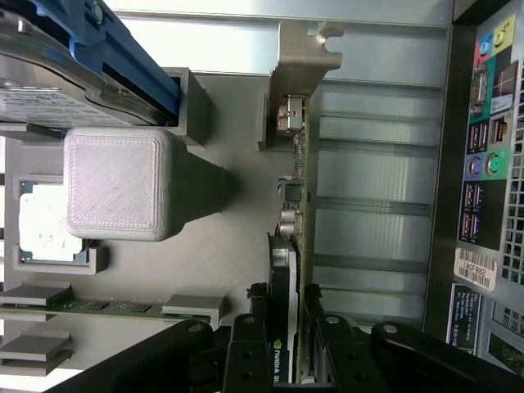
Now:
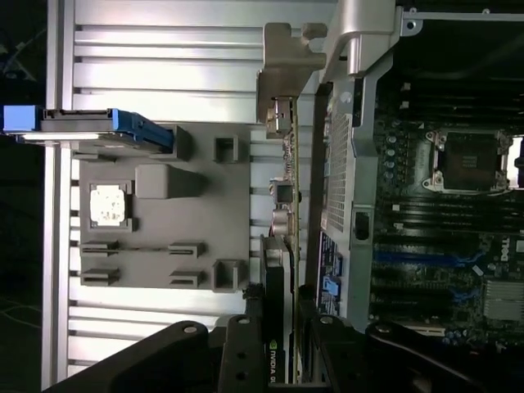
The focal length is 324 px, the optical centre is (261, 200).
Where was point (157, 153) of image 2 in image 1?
[148, 125]
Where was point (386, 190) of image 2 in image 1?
out of view
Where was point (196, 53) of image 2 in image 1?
out of view
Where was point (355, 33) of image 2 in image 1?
out of view
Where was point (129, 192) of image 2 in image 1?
hidden
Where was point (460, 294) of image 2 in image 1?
out of view
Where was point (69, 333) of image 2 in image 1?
out of view
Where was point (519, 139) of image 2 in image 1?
out of view
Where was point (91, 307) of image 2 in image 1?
out of view
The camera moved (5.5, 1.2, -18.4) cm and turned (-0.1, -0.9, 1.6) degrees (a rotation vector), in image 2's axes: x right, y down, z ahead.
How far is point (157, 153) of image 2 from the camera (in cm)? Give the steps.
In image 1: (148, 125)
Lens distortion: small
Corrected for the turn = (148, 125) rotated by (0.1, 0.9, -1.6) degrees = (152, 128)
Disparity in y = 128 − 153 = -25 px
Pixels from centre = 128 − 200 = -72 px
Depth = (focal length × move down − pixels from centre × move ahead) / disparity = (324 × 1.2 − (-72) × (-18.4)) / (-25) = (388.8 − 1324.8) / (-25) = -936 / (-25) = 37.4 cm
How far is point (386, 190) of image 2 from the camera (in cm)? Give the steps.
In image 1: out of view, so can't triangulate
Depth by eye ≈ 37.5 cm
